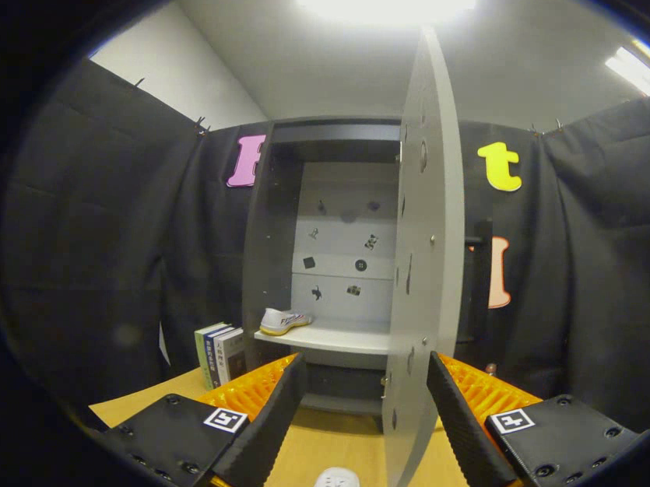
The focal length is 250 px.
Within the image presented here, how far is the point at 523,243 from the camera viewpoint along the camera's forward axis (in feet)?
2.457

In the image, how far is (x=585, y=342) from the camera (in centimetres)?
47.4

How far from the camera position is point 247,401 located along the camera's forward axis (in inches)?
3.42

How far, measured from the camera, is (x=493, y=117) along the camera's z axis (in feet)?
5.117

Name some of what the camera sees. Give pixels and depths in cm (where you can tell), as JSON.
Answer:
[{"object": "pale shelf", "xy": [337, 338], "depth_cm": 55.9}, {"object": "shoe cabinet", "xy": [275, 223], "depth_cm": 70.3}, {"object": "open cabinet door", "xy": [419, 278]}, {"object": "tabletop", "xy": [337, 449]}]

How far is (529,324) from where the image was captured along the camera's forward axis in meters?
0.679

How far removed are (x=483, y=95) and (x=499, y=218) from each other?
1.580 metres

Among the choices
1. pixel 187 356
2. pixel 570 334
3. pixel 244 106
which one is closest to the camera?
pixel 570 334

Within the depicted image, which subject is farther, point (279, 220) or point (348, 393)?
point (279, 220)

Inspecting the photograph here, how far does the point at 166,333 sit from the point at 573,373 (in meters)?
1.720

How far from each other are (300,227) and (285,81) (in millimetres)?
2090

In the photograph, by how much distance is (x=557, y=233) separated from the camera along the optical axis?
68.6 centimetres

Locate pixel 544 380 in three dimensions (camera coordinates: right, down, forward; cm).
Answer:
(84.5, 63.7, 58.8)

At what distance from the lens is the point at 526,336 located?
0.676m

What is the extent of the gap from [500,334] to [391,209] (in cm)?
67.8

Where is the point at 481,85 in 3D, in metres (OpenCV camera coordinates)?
(1.129, -1.491, 1.366)

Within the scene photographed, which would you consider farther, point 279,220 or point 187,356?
point 187,356

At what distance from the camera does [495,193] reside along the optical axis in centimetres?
80.4
